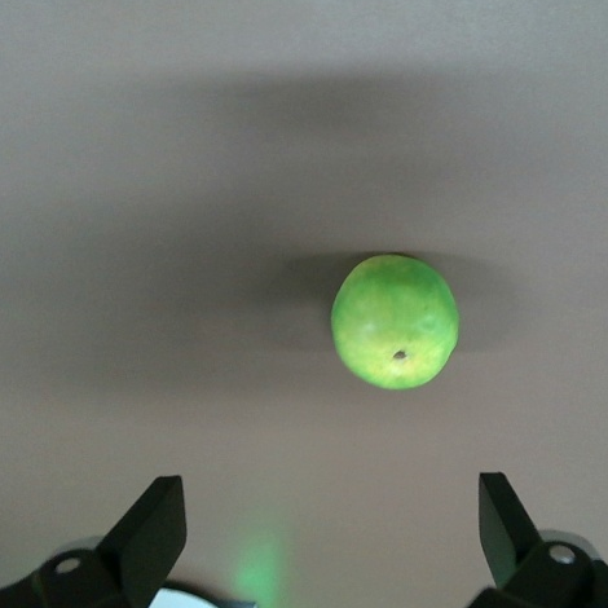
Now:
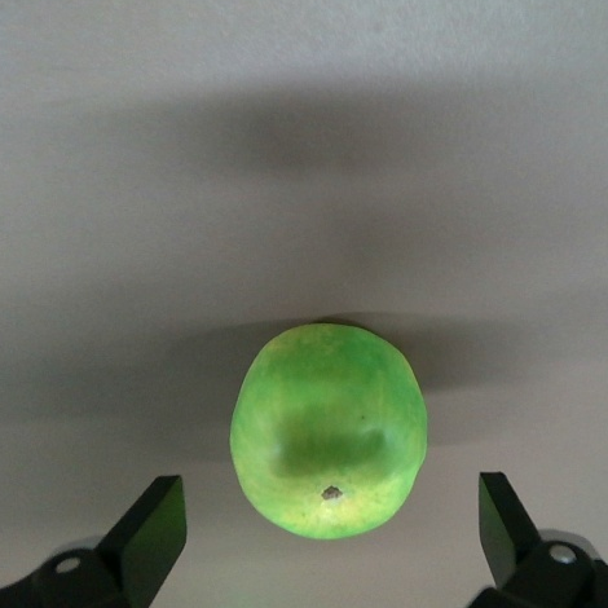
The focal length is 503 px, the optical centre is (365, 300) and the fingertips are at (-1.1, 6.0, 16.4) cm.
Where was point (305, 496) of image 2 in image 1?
[385, 354]
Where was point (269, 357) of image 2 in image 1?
[364, 270]
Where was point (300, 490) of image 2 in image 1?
[382, 350]
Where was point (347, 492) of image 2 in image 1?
[409, 355]
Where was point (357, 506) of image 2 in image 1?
[414, 365]
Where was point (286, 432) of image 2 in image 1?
[379, 313]
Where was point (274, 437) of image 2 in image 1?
[371, 316]
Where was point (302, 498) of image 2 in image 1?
[382, 356]
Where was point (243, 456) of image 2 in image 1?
[347, 328]
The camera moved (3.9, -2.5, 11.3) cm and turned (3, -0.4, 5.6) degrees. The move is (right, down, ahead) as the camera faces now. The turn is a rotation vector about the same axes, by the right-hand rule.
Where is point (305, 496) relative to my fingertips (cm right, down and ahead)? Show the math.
In image 1: (385, 354)
Lens distortion: small
Without the rotation = (385, 354) rotated by (-3, 0.4, -5.6) degrees = (395, 378)
Disparity in y = 378 - 496 = -118 px
Pixels from centre = 378 - 300 = 78 px
Depth = (focal length × move down - pixels from centre × move ahead) / disparity = (503 × (-2.5) - 78 × 11.3) / (-118) = (-1257.5 - 881.4) / (-118) = -2138.9 / (-118) = 18.1 cm
Right of the camera = (x - centre x) × depth / focal length = (305 - 365) × 18.1 / 503 = -2.2 cm
Down from the camera = (y - centre y) × depth / focal length = (496 - 300) × 18.1 / 503 = 7.1 cm
Offset = (right, down, depth) - fingertips = (-2.2, 7.1, 18.1) - (-1.1, 6.0, 16.4) = (-1.1, 1.1, 1.7) cm
Between the fingers? no
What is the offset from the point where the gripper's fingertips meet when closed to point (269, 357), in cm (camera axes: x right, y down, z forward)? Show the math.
In image 1: (364, 270)
Lens distortion: small
Without the rotation = (364, 270) rotated by (-3, 0.4, -5.6) degrees = (366, 296)
Disparity in x = 366 - 269 = 97 px
Pixels from centre = 366 - 365 = 1 px
Depth = (focal length × move right - pixels from centre × move ahead) / disparity = (503 × 3.9 - 1 × 11.3) / 97 = (1961.7 - 11.3) / 97 = 1950.4 / 97 = 20.1 cm
Right of the camera = (x - centre x) × depth / focal length = (269 - 365) × 20.1 / 503 = -3.8 cm
Down from the camera = (y - centre y) × depth / focal length = (357 - 300) × 20.1 / 503 = 2.3 cm
Offset = (right, down, depth) - fingertips = (-3.8, 2.3, 20.1) - (-1.1, 6.0, 16.4) = (-2.7, -3.7, 3.7) cm
Between the fingers? no
